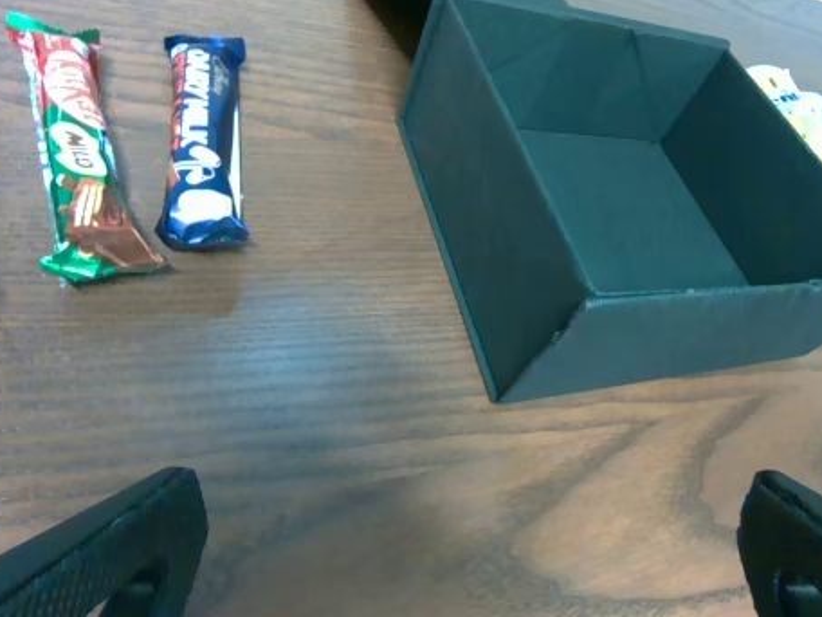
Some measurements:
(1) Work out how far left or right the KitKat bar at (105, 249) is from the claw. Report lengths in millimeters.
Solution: Left 128 mm
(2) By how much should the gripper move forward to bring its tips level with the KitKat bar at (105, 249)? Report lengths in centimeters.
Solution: About 12.2 cm
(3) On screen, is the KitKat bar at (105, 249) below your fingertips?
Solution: No
